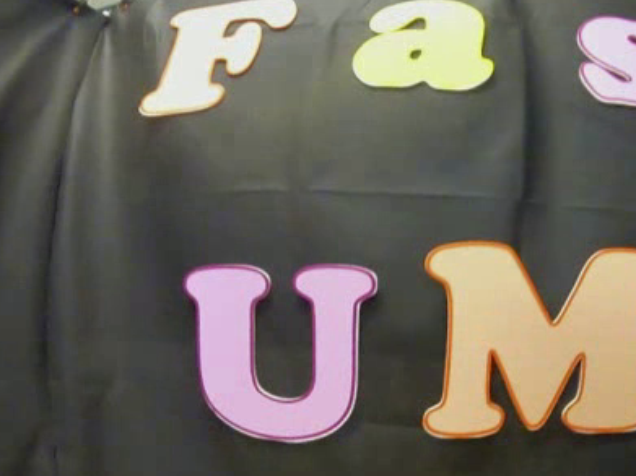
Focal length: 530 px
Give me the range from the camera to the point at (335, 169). About 78 centimetres.
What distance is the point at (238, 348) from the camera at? Depth: 76 centimetres.
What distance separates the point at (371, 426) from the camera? The depth is 69 centimetres.
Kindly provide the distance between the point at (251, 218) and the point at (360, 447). 42 centimetres
